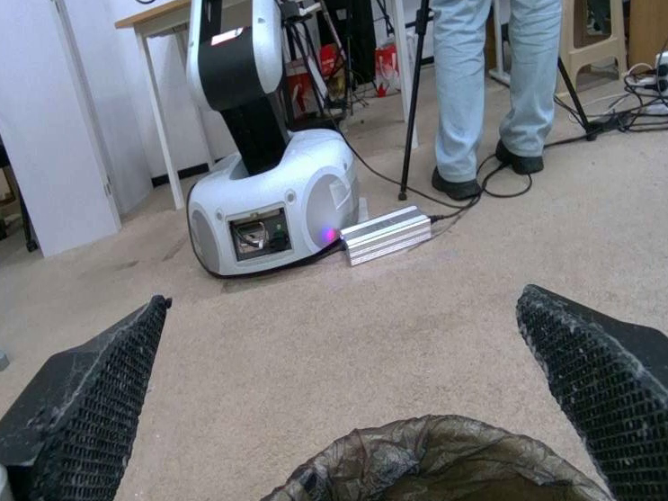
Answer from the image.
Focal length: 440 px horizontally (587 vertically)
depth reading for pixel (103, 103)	2.00 metres
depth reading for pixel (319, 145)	1.29 metres
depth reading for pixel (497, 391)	0.74 metres
